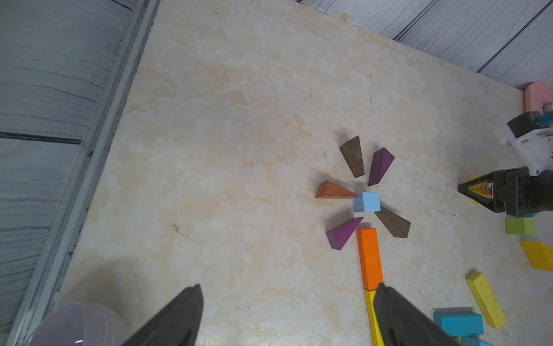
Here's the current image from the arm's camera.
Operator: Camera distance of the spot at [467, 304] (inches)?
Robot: approximately 13.8 in
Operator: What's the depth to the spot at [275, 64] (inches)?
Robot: approximately 13.8 in
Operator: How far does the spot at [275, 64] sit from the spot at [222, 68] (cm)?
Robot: approximately 9.4 cm
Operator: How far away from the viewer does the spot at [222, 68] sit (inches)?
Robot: approximately 12.8 in
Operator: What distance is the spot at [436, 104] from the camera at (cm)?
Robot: approximately 41.7 cm
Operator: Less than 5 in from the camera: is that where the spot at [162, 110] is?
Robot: no
